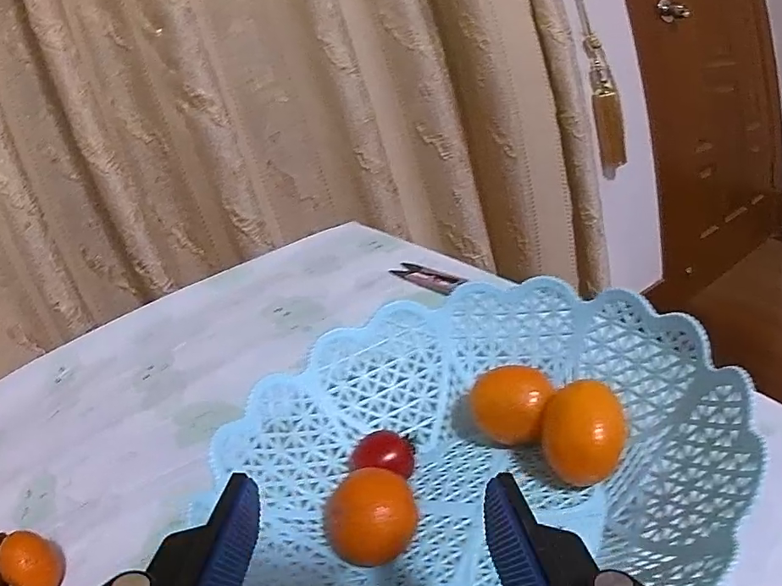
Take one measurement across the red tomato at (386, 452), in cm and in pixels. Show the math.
Real size: about 2.7 cm
Edges: (355, 447), (414, 458)
Size in the image = sqrt((414 - 355)^2 + (458 - 447)^2) = 60 px
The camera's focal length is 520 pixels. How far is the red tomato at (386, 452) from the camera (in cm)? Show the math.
Depth = focal length * real size / size in the image = 520 * 2.7 / 60 = 23.4 cm
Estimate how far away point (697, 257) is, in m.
1.473
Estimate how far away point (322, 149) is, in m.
0.823
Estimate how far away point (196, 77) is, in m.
0.612
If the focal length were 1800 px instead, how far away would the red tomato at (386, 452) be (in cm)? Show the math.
Depth = focal length * real size / size in the image = 1800 * 2.7 / 60 = 81.0 cm
